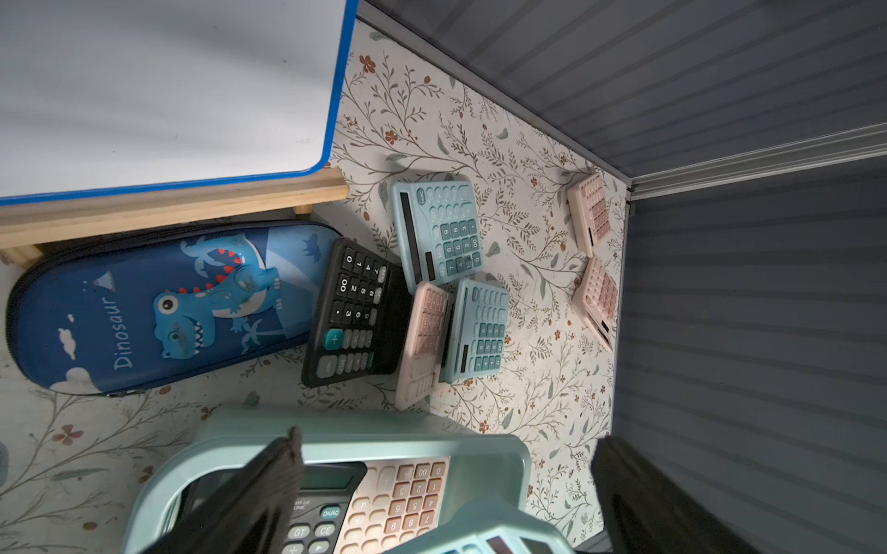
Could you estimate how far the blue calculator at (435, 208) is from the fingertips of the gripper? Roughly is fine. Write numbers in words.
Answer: Thirty-one centimetres
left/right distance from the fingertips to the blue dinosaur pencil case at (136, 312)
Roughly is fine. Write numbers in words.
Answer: Left by twenty-two centimetres
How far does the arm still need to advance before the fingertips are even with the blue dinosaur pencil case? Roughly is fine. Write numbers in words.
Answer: Thirteen centimetres
